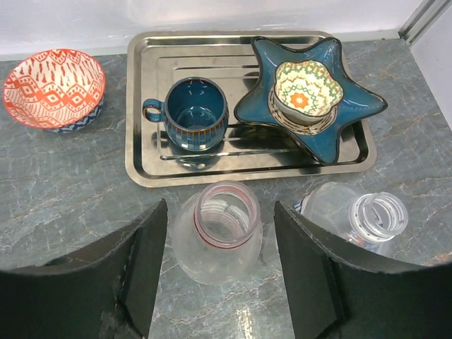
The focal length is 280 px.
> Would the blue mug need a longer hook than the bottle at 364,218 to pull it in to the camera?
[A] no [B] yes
B
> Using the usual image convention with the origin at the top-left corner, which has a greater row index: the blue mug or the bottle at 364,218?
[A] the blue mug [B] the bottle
B
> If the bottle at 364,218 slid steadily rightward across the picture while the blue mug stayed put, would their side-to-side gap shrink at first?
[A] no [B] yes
A
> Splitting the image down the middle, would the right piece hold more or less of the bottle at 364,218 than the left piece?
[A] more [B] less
A
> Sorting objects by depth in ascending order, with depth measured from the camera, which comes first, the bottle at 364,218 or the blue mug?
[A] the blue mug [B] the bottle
B
